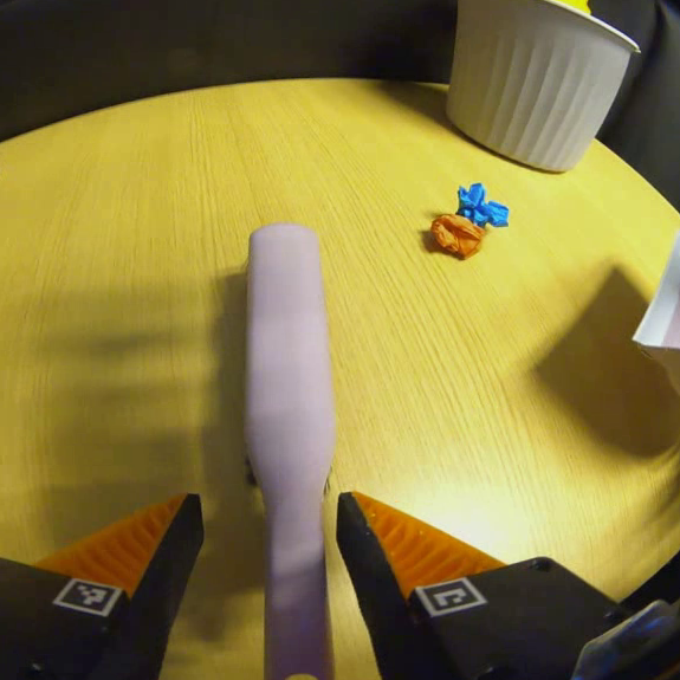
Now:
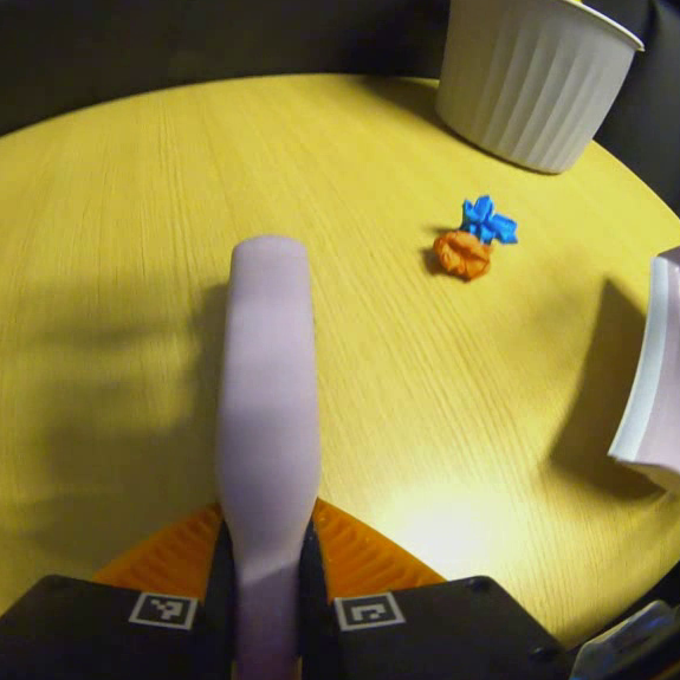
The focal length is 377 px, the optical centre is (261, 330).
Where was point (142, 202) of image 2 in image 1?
[175, 187]
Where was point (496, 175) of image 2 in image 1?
[500, 172]
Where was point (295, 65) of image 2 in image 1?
[316, 70]
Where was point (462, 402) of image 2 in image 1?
[454, 362]
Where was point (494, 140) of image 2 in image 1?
[499, 140]
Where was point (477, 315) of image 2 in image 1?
[469, 287]
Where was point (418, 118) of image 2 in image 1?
[429, 120]
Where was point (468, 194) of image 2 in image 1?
[464, 182]
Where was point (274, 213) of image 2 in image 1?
[292, 198]
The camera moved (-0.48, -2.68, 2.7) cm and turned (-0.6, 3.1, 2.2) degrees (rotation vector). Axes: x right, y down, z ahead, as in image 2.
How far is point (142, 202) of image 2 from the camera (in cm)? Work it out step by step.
Same point in image 1: (175, 187)
Lens distortion: too large to triangulate
Depth ≈ 24.0 cm
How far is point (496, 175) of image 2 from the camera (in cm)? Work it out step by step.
Same point in image 1: (500, 172)
Lens distortion: too large to triangulate
Depth ≈ 26.6 cm
